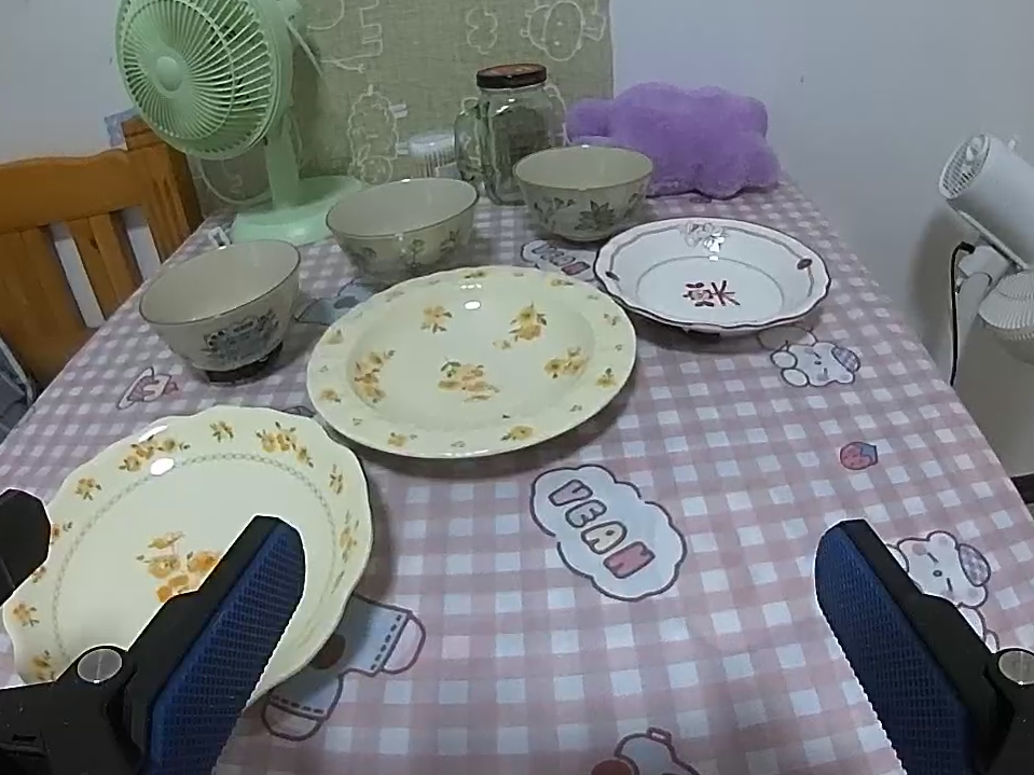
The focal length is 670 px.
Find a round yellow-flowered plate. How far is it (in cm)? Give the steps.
Pixel: (465, 363)
Opposite edges: (307, 380), (635, 345)
Size in the image = sqrt((635 - 307)^2 + (380 - 345)^2) = 330 px
True size ≈ 20.4 cm
Distance = focal length * true size / size in the image = 670 * 20.4 / 330 = 41.4 cm
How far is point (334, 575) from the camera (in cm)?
28.1
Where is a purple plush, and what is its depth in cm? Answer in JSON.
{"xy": [704, 139], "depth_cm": 65.8}
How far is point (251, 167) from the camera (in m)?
0.778
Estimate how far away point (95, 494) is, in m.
0.316
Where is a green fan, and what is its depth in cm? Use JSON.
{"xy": [207, 42], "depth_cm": 48.0}
